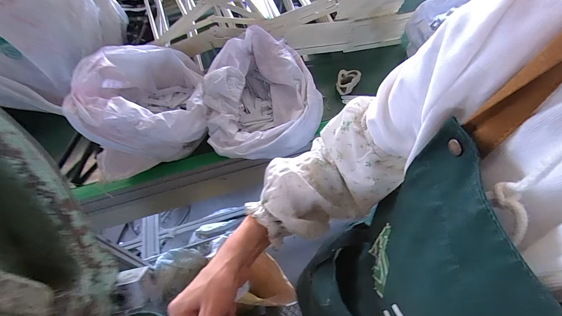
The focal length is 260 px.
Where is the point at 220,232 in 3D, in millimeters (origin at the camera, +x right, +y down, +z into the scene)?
(-307, 381, 1305)

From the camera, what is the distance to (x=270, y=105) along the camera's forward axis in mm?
776

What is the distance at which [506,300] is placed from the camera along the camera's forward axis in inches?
5.03

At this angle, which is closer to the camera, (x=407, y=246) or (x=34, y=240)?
(x=34, y=240)

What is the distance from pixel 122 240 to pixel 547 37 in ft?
5.507

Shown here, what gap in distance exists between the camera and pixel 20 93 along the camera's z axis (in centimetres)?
74.9

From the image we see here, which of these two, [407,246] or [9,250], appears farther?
[407,246]

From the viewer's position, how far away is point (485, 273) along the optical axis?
137 millimetres

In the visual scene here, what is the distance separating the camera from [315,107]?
68.0cm

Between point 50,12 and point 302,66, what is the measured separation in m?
0.777

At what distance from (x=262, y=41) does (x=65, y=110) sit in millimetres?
529

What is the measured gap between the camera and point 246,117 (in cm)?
76.3

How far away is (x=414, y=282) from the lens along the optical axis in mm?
203

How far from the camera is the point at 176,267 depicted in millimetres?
1199

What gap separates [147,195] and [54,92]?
46.3cm

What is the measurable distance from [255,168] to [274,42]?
0.381m

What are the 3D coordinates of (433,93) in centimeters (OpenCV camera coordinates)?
(11.2, -4.8, 18.9)

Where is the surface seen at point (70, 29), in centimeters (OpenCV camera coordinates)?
(-66.7, -40.5, 81.1)

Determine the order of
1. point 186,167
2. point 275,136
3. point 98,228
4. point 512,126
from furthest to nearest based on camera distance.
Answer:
point 98,228, point 186,167, point 275,136, point 512,126

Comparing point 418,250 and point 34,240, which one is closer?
point 34,240

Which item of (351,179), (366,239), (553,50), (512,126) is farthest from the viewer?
(366,239)

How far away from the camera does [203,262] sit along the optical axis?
1310mm

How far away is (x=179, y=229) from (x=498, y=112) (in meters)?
1.385
